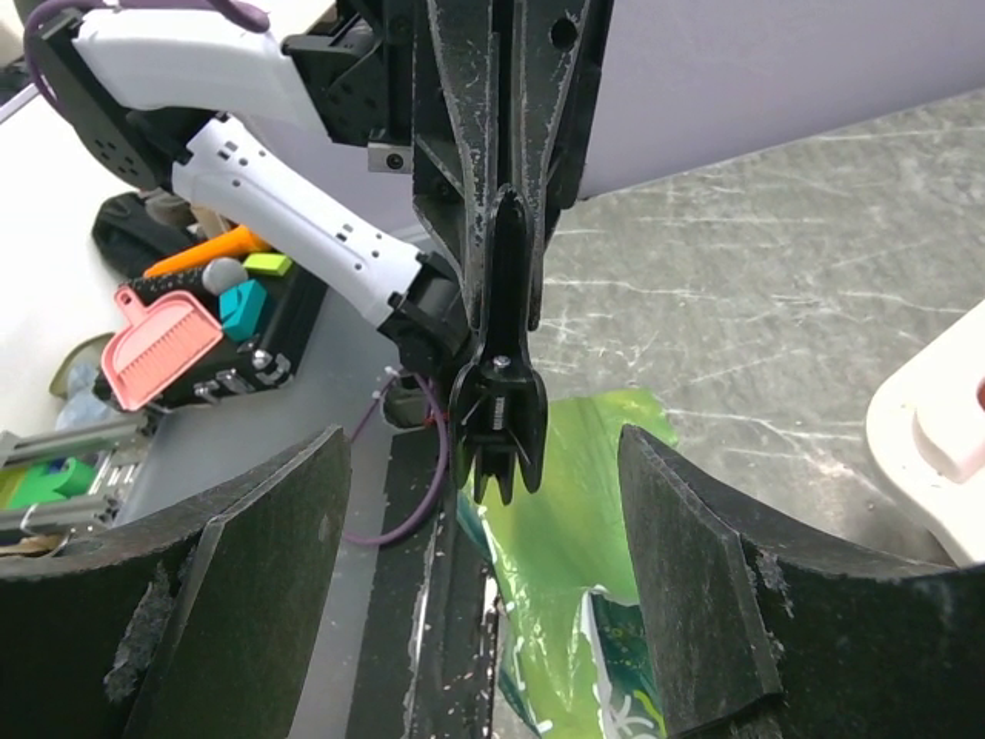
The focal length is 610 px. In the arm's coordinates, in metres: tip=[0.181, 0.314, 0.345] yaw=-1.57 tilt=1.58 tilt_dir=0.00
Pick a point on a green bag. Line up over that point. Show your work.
Green bag: at (576, 676)
Going straight down, the gripper lands at: (628, 633)
Offset right in the picture ≈ -0.018 m
Offset up in the picture ≈ -0.022 m
Picture right, in the arm's axes = (cos(yaw), sin(yaw)) = (cos(-1.57), sin(-1.57)) = (0.001, -1.000)
Picture up, in the arm's axes = (-sin(yaw), cos(yaw)) = (1.000, 0.001)
Move = offset right × picture right + offset up × picture up = -0.018 × (0.001, -1.000) + (-0.022) × (1.000, 0.001) = (-0.022, 0.018) m
New position = tip + move = (0.181, 0.314) + (-0.022, 0.018) = (0.159, 0.332) m
Distance to move = √((-0.022)² + 0.018²) = 0.028 m
Lined up before the move (within 0.02 m)? 0.028 ≥ 0.02, so no
